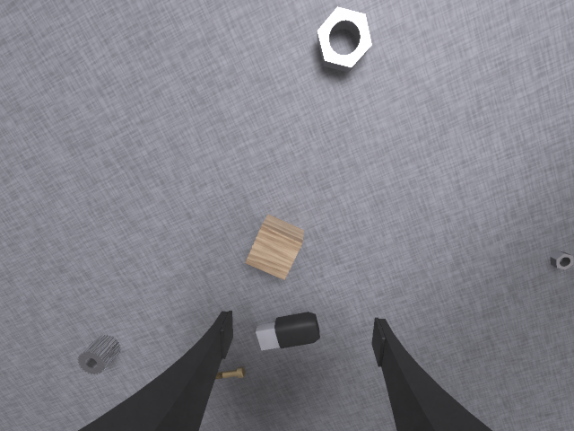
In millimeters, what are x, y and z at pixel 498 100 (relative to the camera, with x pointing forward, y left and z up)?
(207, -155, 84)

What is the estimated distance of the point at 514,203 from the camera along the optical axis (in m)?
0.225

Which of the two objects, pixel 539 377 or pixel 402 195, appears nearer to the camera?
pixel 402 195

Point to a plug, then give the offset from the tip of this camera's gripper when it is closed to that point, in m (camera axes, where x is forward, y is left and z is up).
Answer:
[289, 331], offset (0.108, 0.005, -0.045)

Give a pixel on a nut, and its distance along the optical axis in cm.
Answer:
(350, 24), 19.4 cm

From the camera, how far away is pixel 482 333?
25.7cm

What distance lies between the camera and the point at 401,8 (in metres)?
0.198

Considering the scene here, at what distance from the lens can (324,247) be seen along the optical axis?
0.817ft

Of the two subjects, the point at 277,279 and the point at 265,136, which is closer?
the point at 265,136

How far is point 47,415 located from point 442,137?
0.475 meters

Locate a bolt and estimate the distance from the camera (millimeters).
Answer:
(231,373), 284 millimeters

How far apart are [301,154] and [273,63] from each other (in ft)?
0.226

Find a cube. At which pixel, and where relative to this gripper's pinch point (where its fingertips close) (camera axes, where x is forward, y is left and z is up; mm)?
(275, 247), offset (74, 16, 31)

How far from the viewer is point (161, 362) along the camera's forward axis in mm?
296

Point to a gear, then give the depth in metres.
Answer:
(99,354), 0.272 metres

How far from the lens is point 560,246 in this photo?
230mm

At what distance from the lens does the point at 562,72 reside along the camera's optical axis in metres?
0.198

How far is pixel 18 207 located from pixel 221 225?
0.579ft

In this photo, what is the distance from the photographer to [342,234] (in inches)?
9.63

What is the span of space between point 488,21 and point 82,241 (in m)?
0.361

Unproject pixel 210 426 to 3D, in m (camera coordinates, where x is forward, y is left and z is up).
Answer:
(0.313, 0.079, -0.221)
